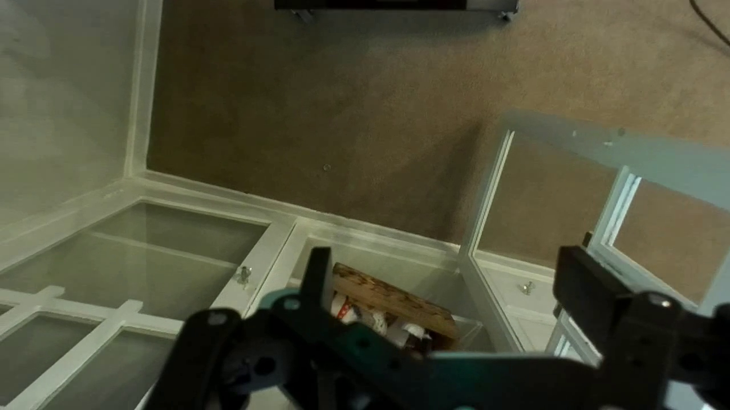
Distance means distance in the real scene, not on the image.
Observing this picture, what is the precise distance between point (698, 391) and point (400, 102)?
1199 mm

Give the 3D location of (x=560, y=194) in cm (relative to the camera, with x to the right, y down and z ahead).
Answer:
(60.4, -4.2, 131.0)

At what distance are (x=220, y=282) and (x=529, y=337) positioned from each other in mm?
681

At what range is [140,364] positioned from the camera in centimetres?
61.7

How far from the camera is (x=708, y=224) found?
4.176 feet

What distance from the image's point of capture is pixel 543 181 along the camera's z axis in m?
1.30

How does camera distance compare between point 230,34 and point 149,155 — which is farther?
point 149,155

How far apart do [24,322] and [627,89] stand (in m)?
1.49

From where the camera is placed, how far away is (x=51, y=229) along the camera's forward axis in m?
0.92

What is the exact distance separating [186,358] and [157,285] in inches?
33.71

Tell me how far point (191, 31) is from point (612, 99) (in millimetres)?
1245

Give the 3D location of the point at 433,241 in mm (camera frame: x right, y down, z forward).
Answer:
(213, 109, 1365)

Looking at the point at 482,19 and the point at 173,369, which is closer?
the point at 173,369

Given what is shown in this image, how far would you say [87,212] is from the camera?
1.04m

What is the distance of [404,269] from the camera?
4.220 ft

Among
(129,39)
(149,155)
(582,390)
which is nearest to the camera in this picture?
(582,390)

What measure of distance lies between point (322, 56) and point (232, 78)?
0.28 meters

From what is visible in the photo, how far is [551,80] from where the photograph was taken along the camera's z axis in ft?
3.97

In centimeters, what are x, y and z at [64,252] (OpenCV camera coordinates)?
(-63.5, 9.4, 87.7)

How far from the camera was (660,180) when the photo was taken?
0.50m

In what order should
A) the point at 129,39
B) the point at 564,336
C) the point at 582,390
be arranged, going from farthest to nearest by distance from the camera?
the point at 129,39 > the point at 564,336 > the point at 582,390

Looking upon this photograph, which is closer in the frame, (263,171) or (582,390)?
(582,390)

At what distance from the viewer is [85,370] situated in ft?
1.91
